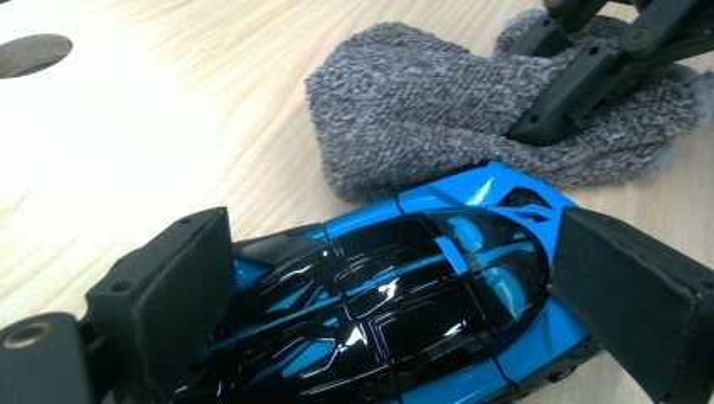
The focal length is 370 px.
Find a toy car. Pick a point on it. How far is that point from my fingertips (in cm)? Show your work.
Where the fingertips would meet: pixel (388, 226), depth ≈ 11.4 cm
Toy car: pixel (394, 308), depth ≈ 7.8 cm
Ahead = object depth - fingertip depth = 7.8 - 11.4 = -3.6 cm
Right of the fingertips ≈ -0.2 cm
Down from the fingertips ≈ 1.5 cm
Distance = √(ahead² + right² + down²) = √((-3.6)² + (-0.2)² + 1.5²) = 3.9 cm
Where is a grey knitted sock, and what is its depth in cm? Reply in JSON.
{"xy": [418, 105], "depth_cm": 11.8}
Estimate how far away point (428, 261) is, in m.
0.094
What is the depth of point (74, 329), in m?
0.054
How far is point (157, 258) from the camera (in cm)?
6.5
